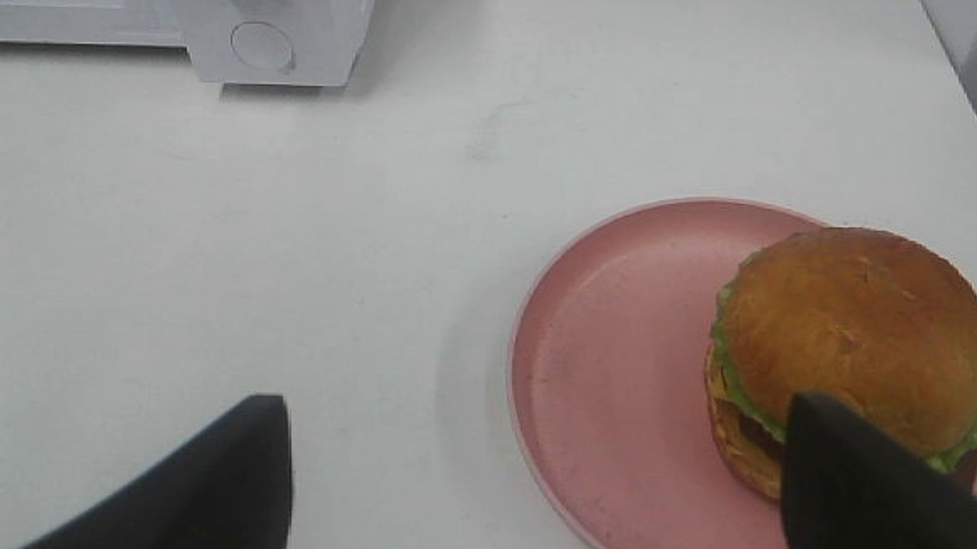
* **fingertips → the burger (centimeters):** 20
* **left or right from the fingertips to the round pink plate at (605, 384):** right
* **the round pink plate range from camera (centimeters):** 39
